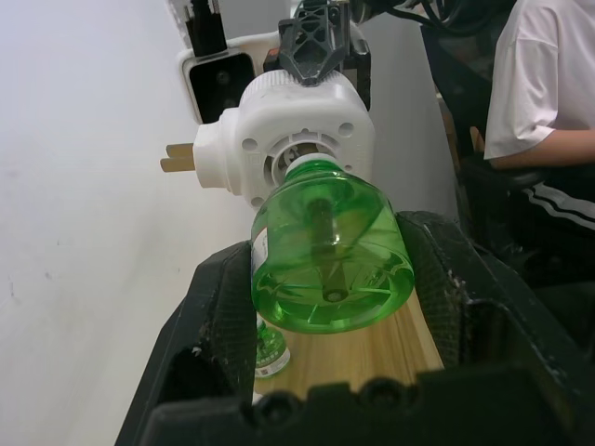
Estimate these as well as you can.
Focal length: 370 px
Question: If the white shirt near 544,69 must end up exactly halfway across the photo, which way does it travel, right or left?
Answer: Left.

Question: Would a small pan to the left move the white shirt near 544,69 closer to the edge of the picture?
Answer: Yes.

